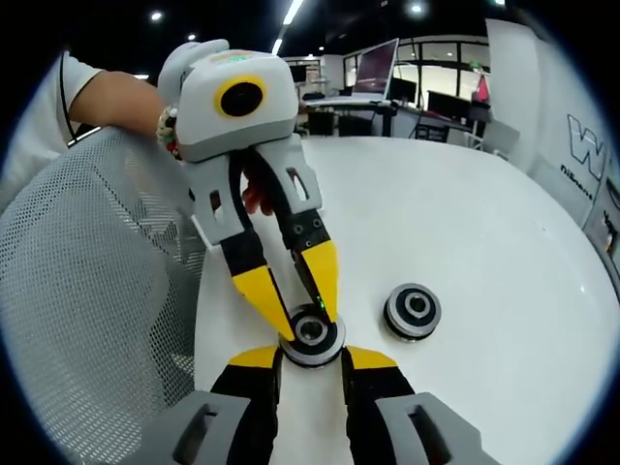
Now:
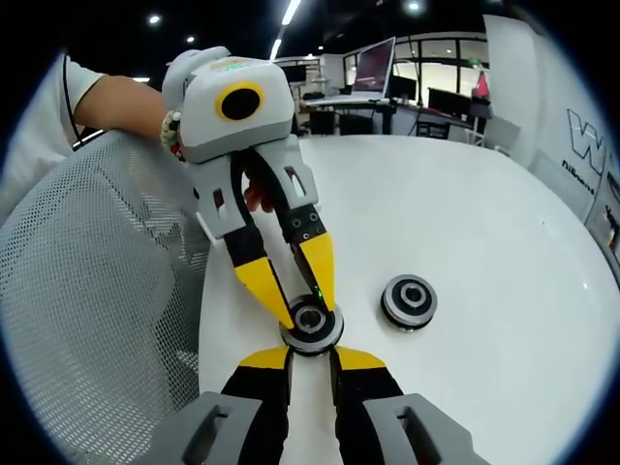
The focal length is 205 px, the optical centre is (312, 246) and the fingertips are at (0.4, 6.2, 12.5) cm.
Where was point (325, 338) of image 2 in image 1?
[326, 350]
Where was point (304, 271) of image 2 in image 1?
[306, 280]
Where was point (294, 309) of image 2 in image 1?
[295, 320]
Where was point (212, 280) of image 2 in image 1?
[208, 286]
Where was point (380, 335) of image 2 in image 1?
[382, 344]
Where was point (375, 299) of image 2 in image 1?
[378, 309]
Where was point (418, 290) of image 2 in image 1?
[423, 299]
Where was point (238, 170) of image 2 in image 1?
[237, 171]
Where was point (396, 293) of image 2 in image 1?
[400, 302]
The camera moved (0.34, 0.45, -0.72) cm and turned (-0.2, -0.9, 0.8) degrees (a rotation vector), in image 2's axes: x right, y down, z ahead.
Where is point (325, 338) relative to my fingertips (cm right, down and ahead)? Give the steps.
Match in image 1: (326, 350)
Lens distortion: too large to triangulate
Depth ≈ 11.8 cm
Right of the camera ≈ 0.8 cm
Down from the camera ≈ 5.7 cm
Offset = (right, down, depth) − fingertips = (0.8, 5.7, 11.8) − (0.4, 6.2, 12.5) = (0.4, -0.5, -0.7) cm
If I closed now, would that point be between the fingertips? yes
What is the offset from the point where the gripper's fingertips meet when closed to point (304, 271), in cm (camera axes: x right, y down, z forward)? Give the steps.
Match in image 1: (306, 280)
Lens distortion: small
With the camera's turn undone = (306, 280) rotated by (0.2, 0.9, -0.8) degrees = (310, 279)
Shift in y = 279 − 271 = 8 px, too small to triangulate
Depth ≈ 13.8 cm
Right of the camera = (x − centre x) × depth ÷ focal length = (304 − 312) × 13.8 ÷ 205 = -0.5 cm
Down from the camera = (y − centre y) × depth ÷ focal length = (271 − 246) × 13.8 ÷ 205 = 1.7 cm
Offset = (right, down, depth) − fingertips = (-0.5, 1.7, 13.8) − (0.4, 6.2, 12.5) = (-0.9, -4.5, 1.3) cm
If I closed now, would that point be between the fingertips? no
